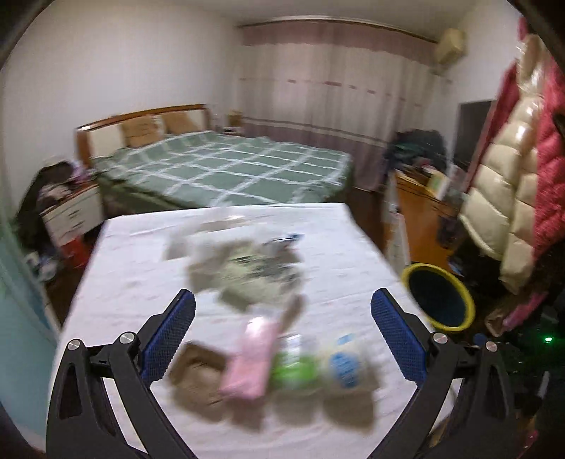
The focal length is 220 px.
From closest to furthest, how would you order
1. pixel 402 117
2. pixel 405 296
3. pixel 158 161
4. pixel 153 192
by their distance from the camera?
pixel 405 296 → pixel 153 192 → pixel 158 161 → pixel 402 117

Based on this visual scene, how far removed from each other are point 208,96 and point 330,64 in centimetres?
183.5

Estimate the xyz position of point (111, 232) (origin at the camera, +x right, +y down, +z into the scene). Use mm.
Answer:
(-419, -1, 418)

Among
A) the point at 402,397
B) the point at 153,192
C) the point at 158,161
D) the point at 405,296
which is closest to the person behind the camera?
the point at 402,397

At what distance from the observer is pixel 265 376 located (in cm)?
18.8

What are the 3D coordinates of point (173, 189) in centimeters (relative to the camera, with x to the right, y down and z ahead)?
(-60.3, -24.5, 110.7)

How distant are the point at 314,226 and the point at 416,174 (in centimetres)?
173.0

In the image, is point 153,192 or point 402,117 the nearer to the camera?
point 153,192

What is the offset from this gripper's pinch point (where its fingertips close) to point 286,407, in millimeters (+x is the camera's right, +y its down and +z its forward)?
(8, 169, 62)

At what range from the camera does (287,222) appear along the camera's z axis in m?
0.52

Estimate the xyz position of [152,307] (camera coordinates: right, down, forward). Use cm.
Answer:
(-20.4, 11.9, 28.9)

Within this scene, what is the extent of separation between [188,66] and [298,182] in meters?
2.52

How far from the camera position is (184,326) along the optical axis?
0.09 metres

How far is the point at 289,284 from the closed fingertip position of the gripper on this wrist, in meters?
0.19

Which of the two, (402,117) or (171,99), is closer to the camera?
(171,99)

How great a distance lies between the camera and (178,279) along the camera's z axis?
347 millimetres

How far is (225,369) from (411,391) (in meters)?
0.26

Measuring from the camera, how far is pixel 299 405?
0.20 m

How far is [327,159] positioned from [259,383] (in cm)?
191.1

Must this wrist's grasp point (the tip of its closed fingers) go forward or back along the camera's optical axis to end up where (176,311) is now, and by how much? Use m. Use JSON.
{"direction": "back", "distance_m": 0.043}

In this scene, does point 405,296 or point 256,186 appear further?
point 256,186

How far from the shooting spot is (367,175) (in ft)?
9.26

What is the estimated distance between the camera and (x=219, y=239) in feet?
1.21

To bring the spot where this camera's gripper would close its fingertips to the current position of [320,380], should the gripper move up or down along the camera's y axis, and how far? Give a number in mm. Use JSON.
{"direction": "down", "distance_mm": 121}

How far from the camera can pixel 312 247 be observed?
0.46m

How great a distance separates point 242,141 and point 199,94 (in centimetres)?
122.0

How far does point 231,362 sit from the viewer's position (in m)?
0.20
